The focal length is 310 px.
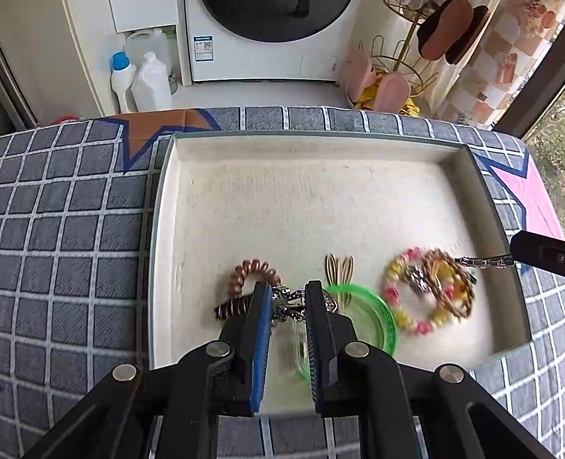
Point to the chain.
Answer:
[482, 262]

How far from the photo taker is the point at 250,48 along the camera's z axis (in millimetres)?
947

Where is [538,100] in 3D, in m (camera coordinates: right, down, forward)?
(0.807, -0.393, 0.643)

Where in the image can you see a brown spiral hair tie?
[249, 277]

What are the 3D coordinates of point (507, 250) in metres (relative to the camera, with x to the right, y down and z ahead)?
(0.203, 0.022, 0.222)

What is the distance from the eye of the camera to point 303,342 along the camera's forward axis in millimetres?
204

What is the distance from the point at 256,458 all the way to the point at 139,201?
0.734 ft

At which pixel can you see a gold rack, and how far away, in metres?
[406,45], 0.901 metres

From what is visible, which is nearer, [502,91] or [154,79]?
[502,91]

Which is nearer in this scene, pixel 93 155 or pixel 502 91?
pixel 93 155

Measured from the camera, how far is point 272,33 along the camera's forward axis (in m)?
0.878

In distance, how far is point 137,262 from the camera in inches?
8.73

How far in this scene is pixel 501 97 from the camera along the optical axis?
60.9 centimetres

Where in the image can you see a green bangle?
(378, 314)

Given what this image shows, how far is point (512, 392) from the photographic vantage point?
19.4 centimetres

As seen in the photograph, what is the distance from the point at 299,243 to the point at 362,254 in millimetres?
51

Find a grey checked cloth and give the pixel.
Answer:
(53, 229)

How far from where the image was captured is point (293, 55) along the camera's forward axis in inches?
39.15

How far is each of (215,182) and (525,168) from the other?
40.7 centimetres

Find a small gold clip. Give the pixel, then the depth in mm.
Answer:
(339, 267), 232 mm

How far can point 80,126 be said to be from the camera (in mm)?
272

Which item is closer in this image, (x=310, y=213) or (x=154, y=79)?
(x=310, y=213)
